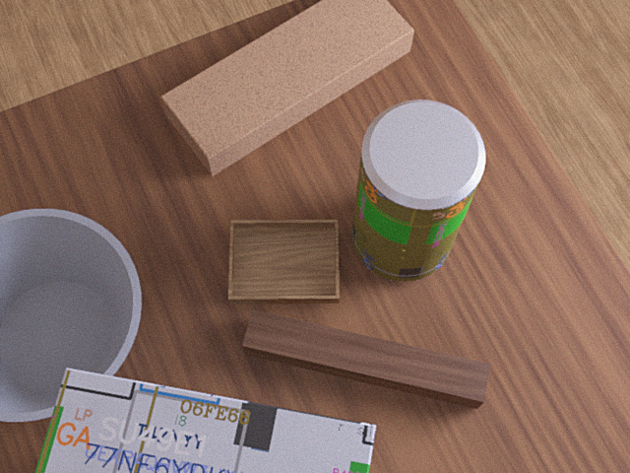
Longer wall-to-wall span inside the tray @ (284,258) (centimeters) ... 6.6
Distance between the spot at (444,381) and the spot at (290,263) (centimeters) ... 12.5
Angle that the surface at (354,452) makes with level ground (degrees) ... 0
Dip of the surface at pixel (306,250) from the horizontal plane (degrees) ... 0
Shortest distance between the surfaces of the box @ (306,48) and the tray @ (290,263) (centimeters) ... 3.9
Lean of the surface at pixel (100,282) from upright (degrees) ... 25
